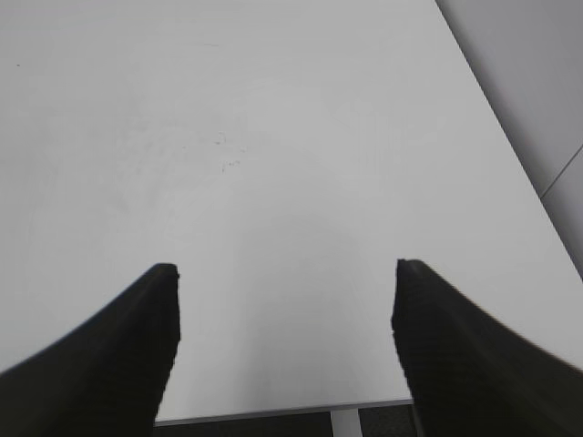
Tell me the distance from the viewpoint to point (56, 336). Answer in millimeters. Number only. 348
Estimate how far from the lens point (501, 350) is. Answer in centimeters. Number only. 7.7
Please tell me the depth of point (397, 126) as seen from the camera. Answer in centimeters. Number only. 50.6
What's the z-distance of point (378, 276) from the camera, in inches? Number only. 15.4
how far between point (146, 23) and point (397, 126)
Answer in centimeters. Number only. 36.3
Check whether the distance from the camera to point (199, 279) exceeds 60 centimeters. no
